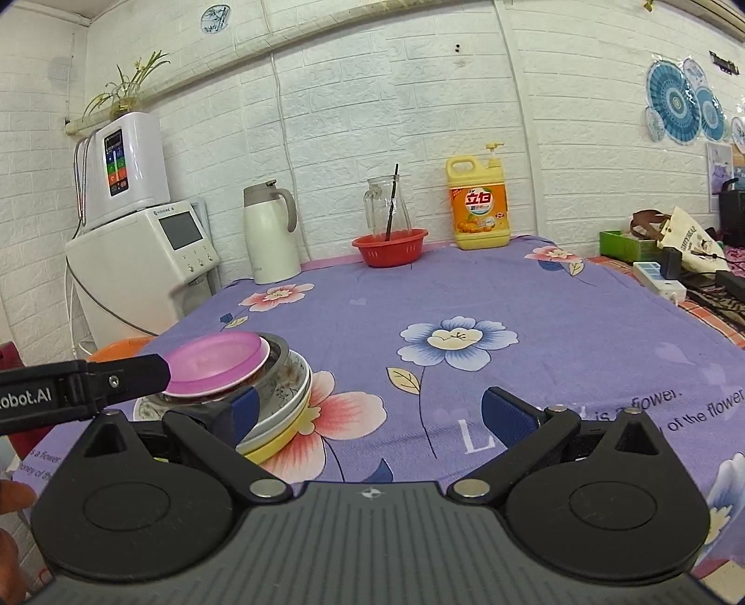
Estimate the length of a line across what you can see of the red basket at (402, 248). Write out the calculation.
Real span ≈ 14.5 cm
Edges: (360, 253), (422, 245)
Apparent span = √((422 - 360)² + (253 - 245)²) = 63 px
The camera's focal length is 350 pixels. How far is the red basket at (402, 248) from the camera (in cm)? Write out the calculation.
Depth = focal length · real span / apparent span = 350 · 14.5 / 63 = 80.6 cm
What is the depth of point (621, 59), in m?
0.691
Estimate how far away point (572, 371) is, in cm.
28.5
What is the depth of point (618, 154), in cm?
80.8
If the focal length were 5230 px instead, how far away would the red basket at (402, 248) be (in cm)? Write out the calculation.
Depth = focal length · real span / apparent span = 5230 · 14.5 / 63 = 1203.7 cm
